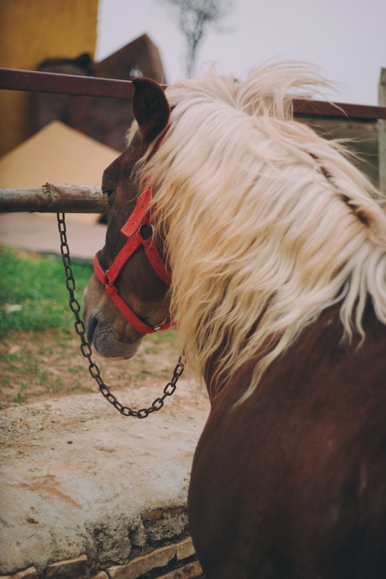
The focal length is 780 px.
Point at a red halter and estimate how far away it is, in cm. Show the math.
Position in the image: (125, 256)
Opposite edges: (130, 323), (147, 187)
Apparent size = √((147 − 130)² + (323 − 187)²) = 137 px
Physical size ≈ 28.1 cm
Depth = focal length × physical size / apparent size = 780 × 28.1 / 137 = 160.0 cm
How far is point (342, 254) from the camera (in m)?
1.32
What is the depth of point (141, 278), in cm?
162.7
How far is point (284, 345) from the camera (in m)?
1.31
